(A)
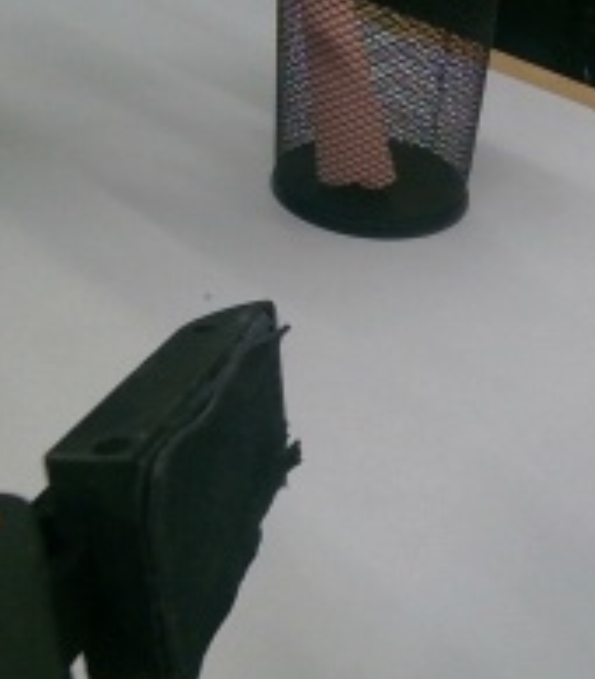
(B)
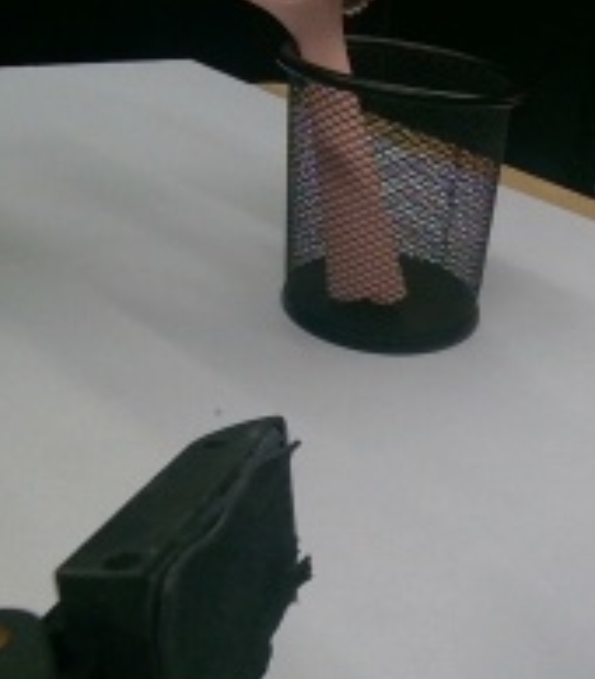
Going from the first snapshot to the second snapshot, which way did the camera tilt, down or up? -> Up
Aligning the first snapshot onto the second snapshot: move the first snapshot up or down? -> Down
